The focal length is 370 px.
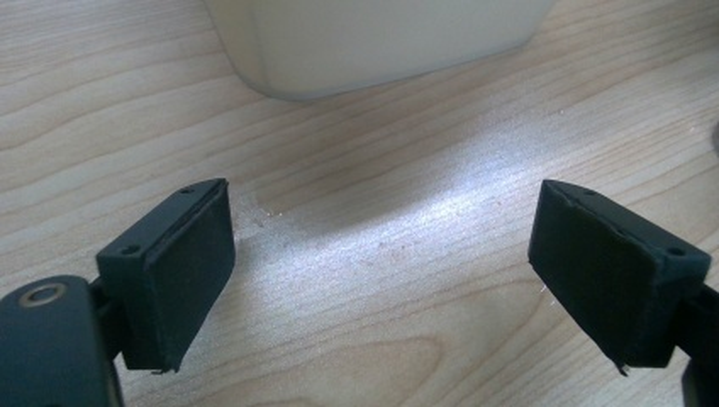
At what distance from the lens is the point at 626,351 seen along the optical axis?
6.4cm

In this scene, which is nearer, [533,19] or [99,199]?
[99,199]

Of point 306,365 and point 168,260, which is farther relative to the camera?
point 306,365

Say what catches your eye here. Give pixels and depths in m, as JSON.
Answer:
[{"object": "cream tub", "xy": [373, 41], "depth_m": 0.127}]

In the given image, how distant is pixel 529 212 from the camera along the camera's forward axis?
13.4 cm

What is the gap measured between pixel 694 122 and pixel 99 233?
0.23 m

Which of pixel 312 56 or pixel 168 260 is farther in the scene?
pixel 312 56

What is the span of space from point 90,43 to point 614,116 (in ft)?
0.71

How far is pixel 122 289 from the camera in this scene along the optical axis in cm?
6.5

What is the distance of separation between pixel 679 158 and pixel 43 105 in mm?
244

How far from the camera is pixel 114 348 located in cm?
6.4

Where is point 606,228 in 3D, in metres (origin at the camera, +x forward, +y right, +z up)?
(0.068, 0.046, -0.005)

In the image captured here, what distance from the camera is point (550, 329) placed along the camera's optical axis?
116mm

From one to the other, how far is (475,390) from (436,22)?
4.84 inches

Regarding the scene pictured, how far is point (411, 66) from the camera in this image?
0.15m

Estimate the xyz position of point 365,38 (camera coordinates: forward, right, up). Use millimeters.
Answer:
(125, 2, 56)

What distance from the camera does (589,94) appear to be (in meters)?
0.16

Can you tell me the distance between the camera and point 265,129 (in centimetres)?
13.5
